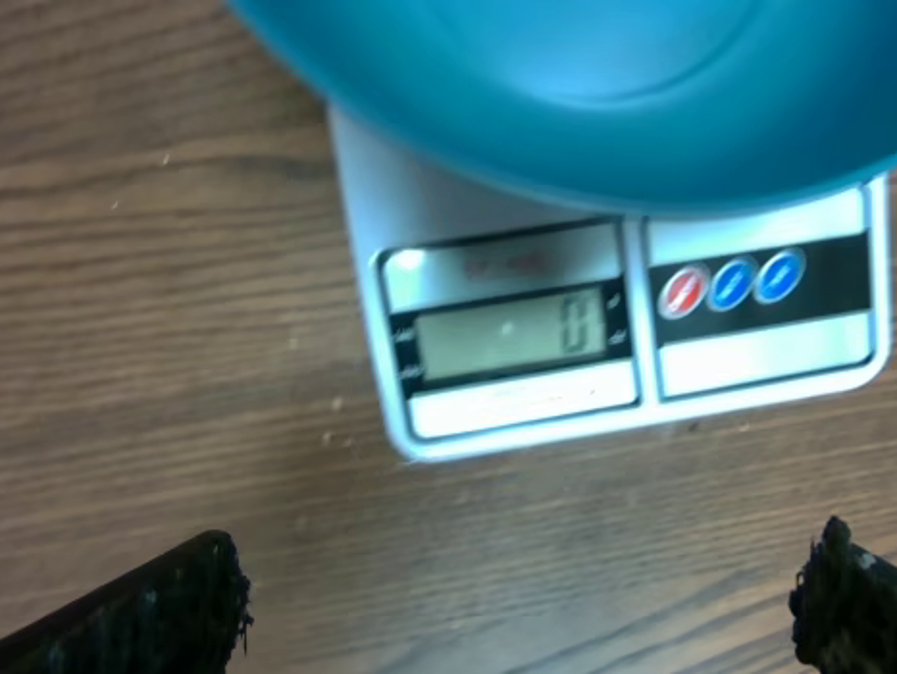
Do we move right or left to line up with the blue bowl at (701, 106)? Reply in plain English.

In the photo, the blue bowl at (701, 106) is found to the right of the gripper.

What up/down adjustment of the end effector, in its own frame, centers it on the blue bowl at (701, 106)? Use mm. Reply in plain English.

The up/down offset of the blue bowl at (701, 106) from the tool axis, in the tool frame, is 57 mm up.

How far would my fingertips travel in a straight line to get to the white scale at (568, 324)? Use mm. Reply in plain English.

The white scale at (568, 324) sits 93 mm from the gripper's fingertips.

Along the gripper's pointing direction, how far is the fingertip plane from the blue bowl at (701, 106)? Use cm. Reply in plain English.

The axial distance from the jaws to the blue bowl at (701, 106) is 10.0 cm.

